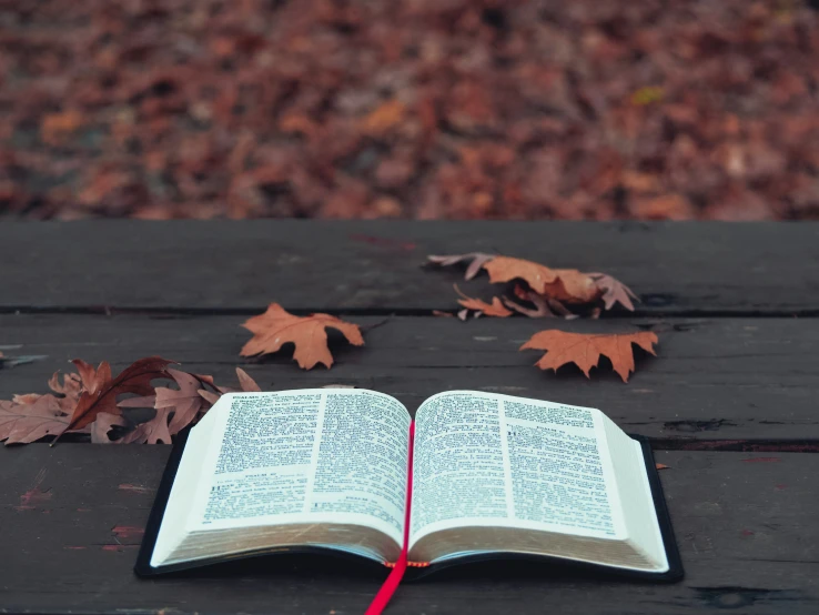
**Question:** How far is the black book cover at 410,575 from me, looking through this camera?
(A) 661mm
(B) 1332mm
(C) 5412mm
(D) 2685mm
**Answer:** (A)

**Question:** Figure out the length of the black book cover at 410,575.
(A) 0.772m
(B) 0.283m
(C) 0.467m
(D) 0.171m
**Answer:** (B)

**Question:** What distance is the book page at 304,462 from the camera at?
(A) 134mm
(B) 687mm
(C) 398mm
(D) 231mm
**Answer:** (B)

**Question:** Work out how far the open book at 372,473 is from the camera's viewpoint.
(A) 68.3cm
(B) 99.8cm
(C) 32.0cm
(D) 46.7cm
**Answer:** (A)

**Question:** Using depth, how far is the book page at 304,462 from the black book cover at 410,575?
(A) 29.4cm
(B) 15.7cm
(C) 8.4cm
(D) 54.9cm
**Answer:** (C)

